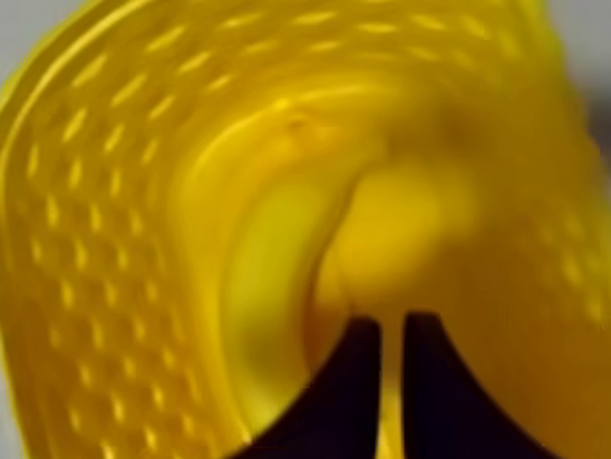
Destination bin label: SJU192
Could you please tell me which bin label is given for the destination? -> The destination bin label is SJU192.
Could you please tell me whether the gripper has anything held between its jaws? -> No, the gripper's dark jaws appear to be open a little with nothing held between them.
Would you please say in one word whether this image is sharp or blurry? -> Blurry
For this image, determine the depth of the spot at pixel [160, 19]. (Unit: centimetres) Round it. Return JSON. -> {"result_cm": 22}
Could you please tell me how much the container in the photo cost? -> I'm sorry, but I can't tell what the container cost from a photo.
hey which is further back, the spot at pixel [113, 389] or the banana at [414, 220]
Return JSON. -> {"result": "banana at [414, 220]"}
